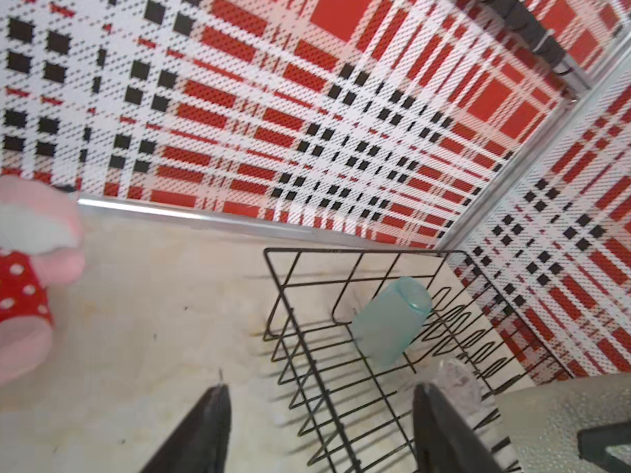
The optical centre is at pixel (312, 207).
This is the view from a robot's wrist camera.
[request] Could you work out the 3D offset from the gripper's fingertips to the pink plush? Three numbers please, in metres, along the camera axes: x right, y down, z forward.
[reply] [-0.266, -0.027, 0.196]
